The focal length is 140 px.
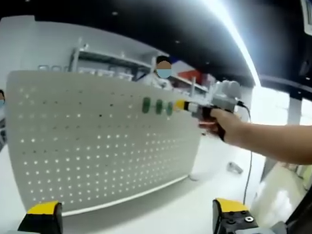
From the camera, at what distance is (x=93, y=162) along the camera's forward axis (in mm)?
307

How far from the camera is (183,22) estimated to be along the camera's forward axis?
7.772ft

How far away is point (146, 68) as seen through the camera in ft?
9.700

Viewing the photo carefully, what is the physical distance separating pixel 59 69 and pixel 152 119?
2.564m

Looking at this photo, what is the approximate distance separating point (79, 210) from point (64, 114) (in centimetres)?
27.4

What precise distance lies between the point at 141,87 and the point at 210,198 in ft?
1.622

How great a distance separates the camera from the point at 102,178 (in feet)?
1.084

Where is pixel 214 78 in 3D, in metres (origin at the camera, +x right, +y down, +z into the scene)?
(2.323, -1.565, 5.142)

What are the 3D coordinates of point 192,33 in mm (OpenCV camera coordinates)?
(880, -1879, 2714)

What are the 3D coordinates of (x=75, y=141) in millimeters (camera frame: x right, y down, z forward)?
(-175, 50, 268)

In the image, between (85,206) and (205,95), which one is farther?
(205,95)

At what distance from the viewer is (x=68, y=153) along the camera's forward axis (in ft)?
0.855

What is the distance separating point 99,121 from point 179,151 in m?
0.357

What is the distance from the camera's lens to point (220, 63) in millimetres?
3882

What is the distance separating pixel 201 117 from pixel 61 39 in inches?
113.25

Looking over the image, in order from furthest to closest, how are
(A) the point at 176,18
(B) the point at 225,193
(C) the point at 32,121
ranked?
(A) the point at 176,18, (B) the point at 225,193, (C) the point at 32,121

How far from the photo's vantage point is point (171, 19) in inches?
90.75

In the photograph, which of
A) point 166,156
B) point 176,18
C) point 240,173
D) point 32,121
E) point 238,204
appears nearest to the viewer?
point 238,204

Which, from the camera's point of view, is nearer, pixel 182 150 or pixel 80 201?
pixel 80 201

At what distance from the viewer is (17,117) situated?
0.173 metres

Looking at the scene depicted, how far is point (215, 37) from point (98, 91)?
3362 mm

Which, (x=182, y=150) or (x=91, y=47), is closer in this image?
(x=182, y=150)

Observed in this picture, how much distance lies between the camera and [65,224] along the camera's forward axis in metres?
0.228
